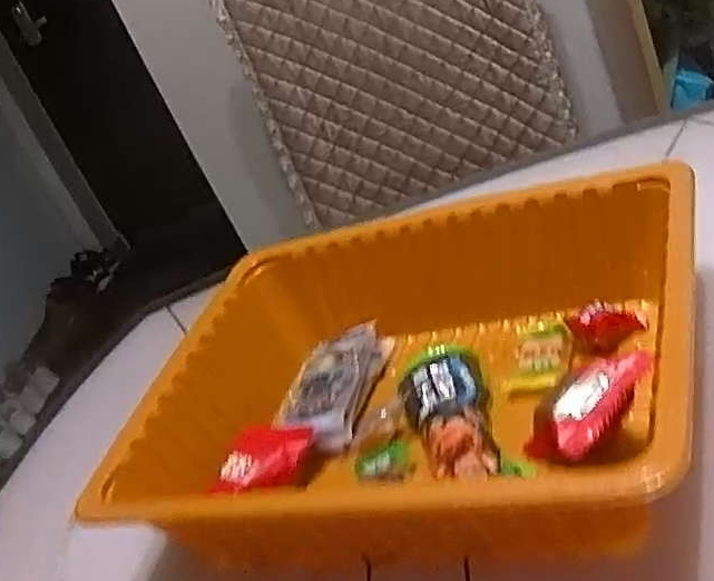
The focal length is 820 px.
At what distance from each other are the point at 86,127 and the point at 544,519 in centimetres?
319.8

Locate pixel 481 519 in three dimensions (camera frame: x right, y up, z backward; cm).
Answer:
(4.6, -8.4, -29.8)

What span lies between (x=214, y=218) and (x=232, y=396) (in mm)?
2763

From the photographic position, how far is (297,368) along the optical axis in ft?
1.66

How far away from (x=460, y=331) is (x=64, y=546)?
0.906 ft

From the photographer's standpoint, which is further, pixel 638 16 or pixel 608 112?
pixel 608 112

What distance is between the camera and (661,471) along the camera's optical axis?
23.7 centimetres

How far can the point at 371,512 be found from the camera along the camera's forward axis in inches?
11.19

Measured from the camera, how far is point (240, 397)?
46.3 cm

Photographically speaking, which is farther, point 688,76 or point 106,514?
point 688,76

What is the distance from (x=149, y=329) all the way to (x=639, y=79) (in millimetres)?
752

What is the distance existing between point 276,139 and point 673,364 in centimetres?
102.4

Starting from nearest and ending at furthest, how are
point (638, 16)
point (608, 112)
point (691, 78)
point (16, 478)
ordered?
point (16, 478), point (638, 16), point (691, 78), point (608, 112)

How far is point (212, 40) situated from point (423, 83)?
0.44 m

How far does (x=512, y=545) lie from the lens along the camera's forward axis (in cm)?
31.3

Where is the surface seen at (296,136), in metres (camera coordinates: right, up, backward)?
(-0.094, 0.231, -1.236)

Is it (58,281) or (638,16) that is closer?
(638,16)

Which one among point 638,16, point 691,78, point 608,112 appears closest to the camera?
point 638,16

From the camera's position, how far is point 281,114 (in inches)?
48.12

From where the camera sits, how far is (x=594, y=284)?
425 mm

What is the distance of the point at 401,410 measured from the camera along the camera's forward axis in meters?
0.41

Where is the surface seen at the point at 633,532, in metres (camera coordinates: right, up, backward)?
(0.103, -0.090, -0.291)

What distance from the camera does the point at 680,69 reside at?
1099 millimetres
